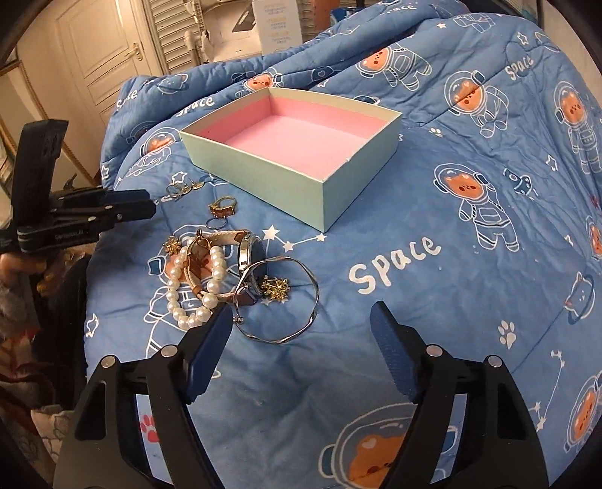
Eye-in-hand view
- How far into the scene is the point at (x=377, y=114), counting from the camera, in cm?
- about 21.5 cm
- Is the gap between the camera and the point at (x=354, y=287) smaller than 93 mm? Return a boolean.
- false
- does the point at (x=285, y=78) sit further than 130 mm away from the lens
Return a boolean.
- true
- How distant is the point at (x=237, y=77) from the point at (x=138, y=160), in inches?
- about 8.7 in
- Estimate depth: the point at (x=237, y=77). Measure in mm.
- about 325 mm
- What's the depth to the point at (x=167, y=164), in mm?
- about 254 mm
